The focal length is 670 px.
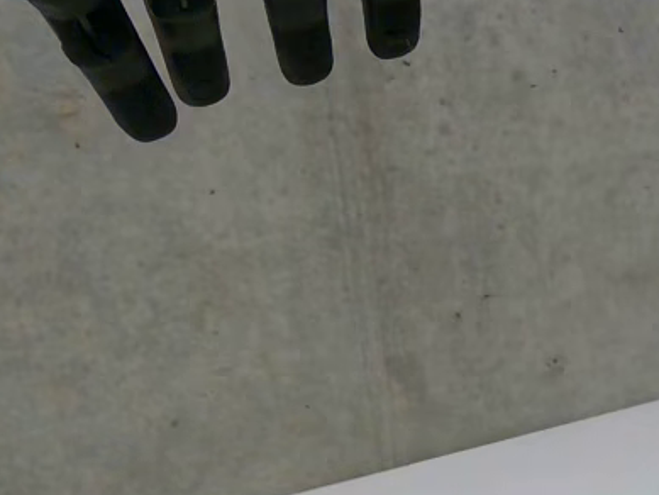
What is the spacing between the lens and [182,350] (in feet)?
2.190

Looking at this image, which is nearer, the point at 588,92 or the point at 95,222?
the point at 95,222

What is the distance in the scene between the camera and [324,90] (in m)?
0.689

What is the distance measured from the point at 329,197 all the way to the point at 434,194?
11.4 cm

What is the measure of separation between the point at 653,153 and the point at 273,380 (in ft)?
1.684

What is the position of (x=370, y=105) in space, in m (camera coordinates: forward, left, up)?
(0.698, -0.043, 0.145)

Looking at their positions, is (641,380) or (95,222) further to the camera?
(641,380)

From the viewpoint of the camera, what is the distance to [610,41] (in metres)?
0.748

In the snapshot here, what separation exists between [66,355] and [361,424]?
0.297m

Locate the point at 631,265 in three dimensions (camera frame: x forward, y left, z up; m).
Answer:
(0.762, -0.361, -0.020)

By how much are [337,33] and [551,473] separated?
0.489 meters

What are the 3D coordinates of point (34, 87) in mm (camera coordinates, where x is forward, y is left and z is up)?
(639, 260, 141)

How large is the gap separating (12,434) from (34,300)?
0.416 feet

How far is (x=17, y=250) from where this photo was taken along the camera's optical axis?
63.9cm

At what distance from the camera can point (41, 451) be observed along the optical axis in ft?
2.118

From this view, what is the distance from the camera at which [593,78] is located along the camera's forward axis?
0.745 metres

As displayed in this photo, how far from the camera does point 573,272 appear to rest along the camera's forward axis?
74.7cm

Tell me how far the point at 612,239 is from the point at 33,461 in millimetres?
656

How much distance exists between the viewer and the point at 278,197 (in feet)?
2.239

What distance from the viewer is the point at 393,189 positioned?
27.73 inches
